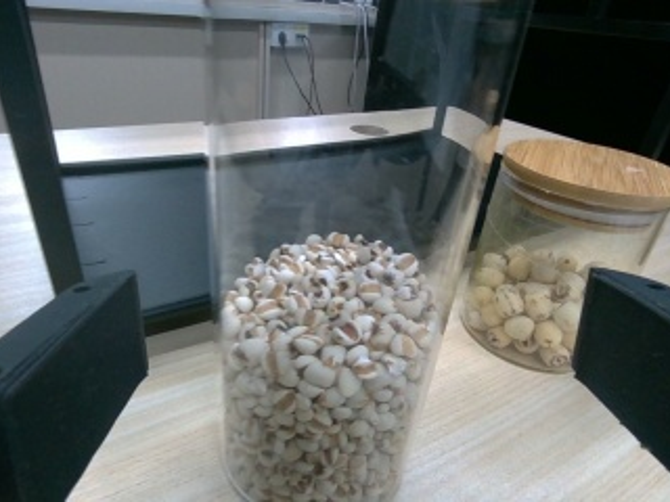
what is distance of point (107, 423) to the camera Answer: Depth: 3.0 in.
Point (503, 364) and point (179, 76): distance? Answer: About 73.1 in apart.
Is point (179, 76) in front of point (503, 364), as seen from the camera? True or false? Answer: false
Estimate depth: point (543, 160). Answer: 7.3 in, roughly.
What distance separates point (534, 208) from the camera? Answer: 7.0 in.
